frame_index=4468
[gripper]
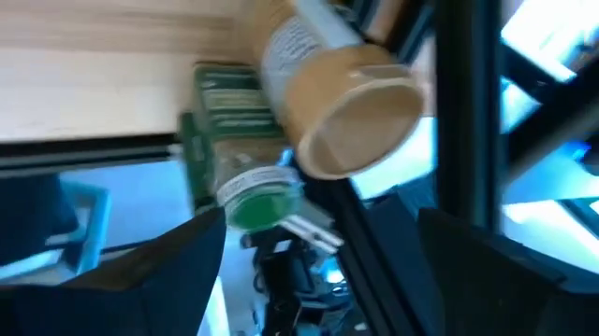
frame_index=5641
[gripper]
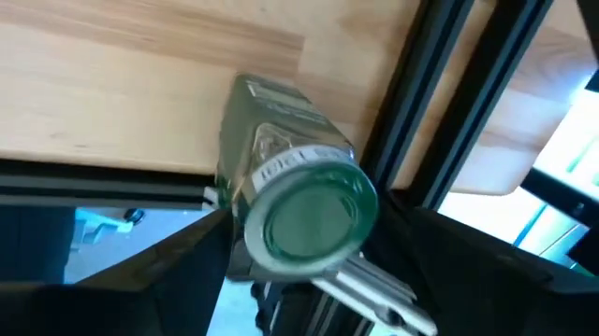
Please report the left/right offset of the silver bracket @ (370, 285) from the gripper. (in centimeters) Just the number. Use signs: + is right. +2.6
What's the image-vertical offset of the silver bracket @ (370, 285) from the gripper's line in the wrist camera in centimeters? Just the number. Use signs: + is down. +5.5
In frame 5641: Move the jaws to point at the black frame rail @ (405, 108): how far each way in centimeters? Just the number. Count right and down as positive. +5.7, -2.2
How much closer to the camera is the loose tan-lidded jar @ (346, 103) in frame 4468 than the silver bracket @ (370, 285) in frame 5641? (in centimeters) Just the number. 4.0
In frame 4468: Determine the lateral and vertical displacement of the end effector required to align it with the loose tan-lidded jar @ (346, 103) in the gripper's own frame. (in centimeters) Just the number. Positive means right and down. +0.7, -3.8
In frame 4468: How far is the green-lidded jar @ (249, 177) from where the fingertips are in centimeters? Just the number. 5.4
